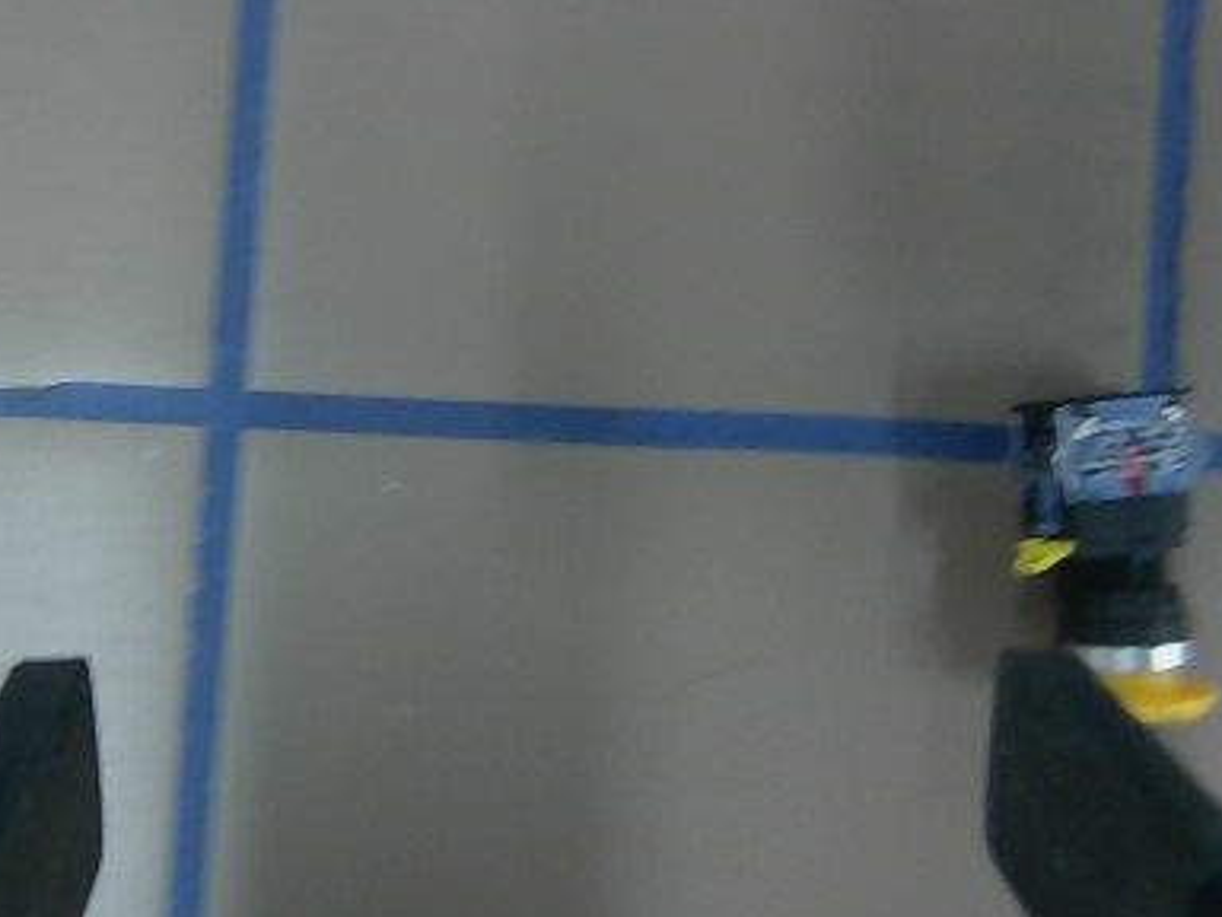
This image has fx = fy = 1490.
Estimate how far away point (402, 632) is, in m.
0.38
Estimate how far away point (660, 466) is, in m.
0.38
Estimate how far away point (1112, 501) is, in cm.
35.8
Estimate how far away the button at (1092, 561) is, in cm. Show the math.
Real size ≈ 3.7 cm
Edge pixels: (1016, 565), (1171, 557)
Apparent size = √((1171 − 1016)² + (565 − 557)²) = 155 px
Depth = focal length × real size / apparent size = 1490 × 3.7 / 155 = 35.6 cm
